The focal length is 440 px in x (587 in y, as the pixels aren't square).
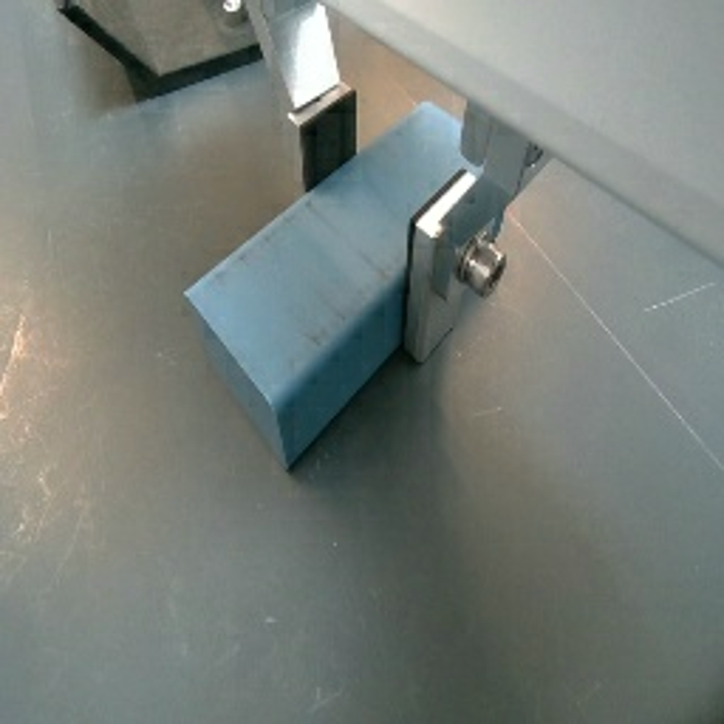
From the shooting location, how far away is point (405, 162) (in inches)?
6.13

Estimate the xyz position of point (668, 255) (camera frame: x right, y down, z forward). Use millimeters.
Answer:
(114, -29, 158)

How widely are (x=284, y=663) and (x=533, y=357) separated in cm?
9.7

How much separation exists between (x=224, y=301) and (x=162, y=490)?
43 millimetres

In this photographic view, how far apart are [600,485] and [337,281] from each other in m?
0.085

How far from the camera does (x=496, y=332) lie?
143 mm

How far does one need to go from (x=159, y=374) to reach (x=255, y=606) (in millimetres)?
63

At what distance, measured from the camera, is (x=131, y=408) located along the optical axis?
0.132m

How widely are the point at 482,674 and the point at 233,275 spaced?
0.103 m

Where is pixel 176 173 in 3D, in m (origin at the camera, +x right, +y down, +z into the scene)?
(-0.073, -0.058, 0.181)

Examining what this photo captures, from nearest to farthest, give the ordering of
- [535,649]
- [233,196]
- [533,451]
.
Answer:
1. [535,649]
2. [533,451]
3. [233,196]

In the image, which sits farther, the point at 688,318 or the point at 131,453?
the point at 688,318

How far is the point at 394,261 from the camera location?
134 millimetres

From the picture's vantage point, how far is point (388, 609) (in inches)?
4.16

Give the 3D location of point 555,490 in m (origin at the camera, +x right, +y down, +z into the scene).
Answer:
(0.055, 0.026, 0.119)

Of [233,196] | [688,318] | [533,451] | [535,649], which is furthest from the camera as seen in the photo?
[233,196]

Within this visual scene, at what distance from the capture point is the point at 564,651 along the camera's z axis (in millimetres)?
101

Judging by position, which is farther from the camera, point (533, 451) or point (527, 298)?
point (527, 298)

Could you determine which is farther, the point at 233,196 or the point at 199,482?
the point at 233,196

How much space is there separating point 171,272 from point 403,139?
0.299ft

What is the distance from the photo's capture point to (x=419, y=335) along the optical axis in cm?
13.9

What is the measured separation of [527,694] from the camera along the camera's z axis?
9.7cm

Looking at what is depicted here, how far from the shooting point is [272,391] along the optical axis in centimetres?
11.4
